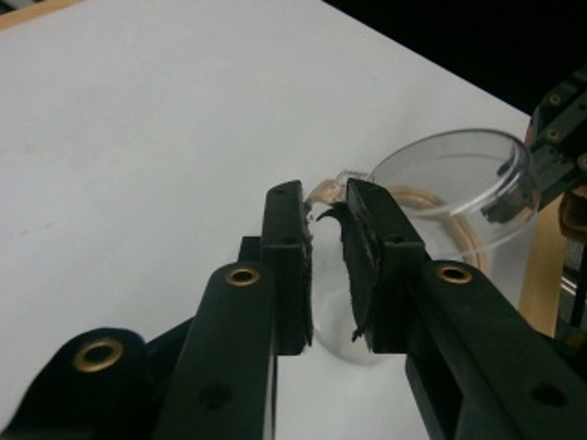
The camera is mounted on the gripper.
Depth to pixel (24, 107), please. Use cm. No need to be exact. 31 cm.
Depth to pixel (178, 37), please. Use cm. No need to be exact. 41 cm.
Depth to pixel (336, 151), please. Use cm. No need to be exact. 37 cm.
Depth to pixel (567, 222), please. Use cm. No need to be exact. 31 cm.
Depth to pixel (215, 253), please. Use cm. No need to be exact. 28 cm.
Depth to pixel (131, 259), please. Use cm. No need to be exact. 26 cm.
